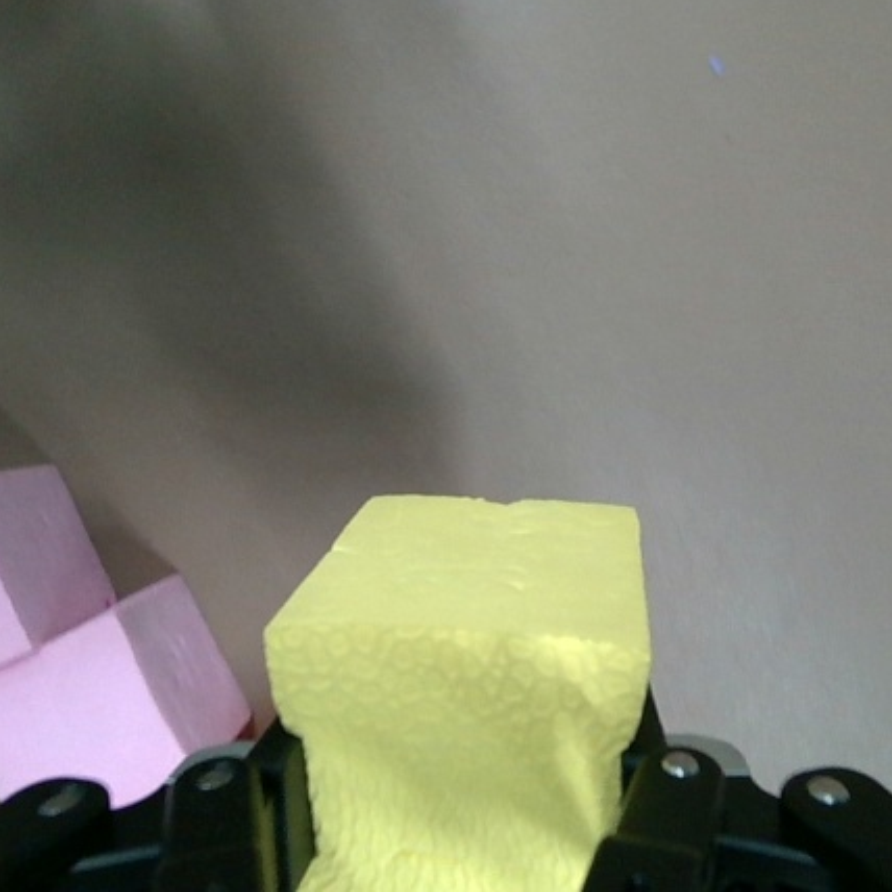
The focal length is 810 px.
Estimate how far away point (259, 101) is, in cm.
31.5
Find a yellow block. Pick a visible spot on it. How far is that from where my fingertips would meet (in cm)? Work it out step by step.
Where the fingertips would meet: pixel (477, 688), depth ≈ 16.4 cm
Yellow block: pixel (457, 661), depth ≈ 11.7 cm
Ahead = object depth − fingertip depth = 11.7 − 16.4 = -4.7 cm
Right of the fingertips ≈ 0.0 cm
Down from the fingertips ≈ -2.1 cm
Total distance = √(ahead² + right² + down²) = √((-4.7)² + 0.0² + (-2.1)²) = 5.1 cm
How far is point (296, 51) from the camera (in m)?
0.316
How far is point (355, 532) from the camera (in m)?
0.153
